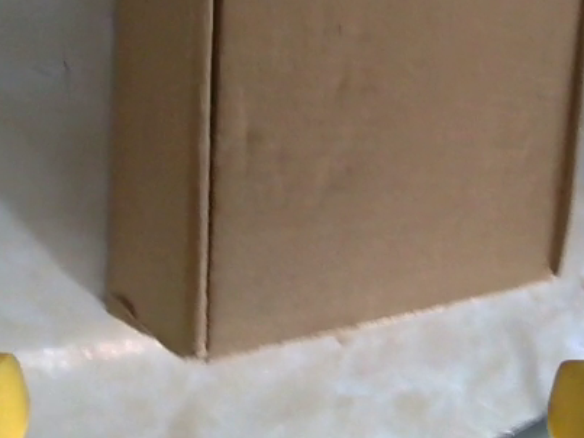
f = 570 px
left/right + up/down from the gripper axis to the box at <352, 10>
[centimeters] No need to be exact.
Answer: In the tool frame, pointing the fingers straight at the box at <352, 10> calls for a shift of 2 centimeters to the right and 5 centimeters up.
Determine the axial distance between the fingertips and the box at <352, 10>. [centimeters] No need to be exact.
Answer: The remaining forward travel before the fingers are even with the box at <352, 10> is 7 centimeters.
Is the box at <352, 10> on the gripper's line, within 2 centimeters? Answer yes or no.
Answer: no
